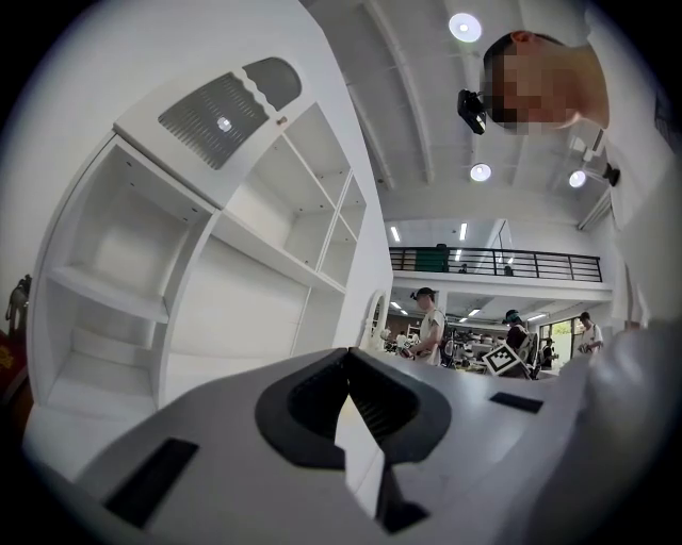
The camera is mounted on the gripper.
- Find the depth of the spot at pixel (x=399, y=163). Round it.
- Approx. 4.70 metres.
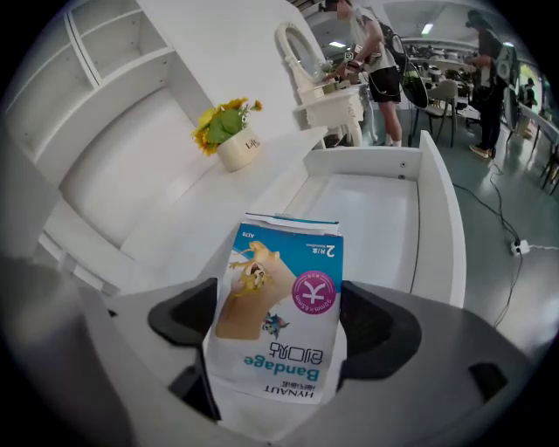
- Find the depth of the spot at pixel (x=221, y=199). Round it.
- Approx. 0.27 metres.
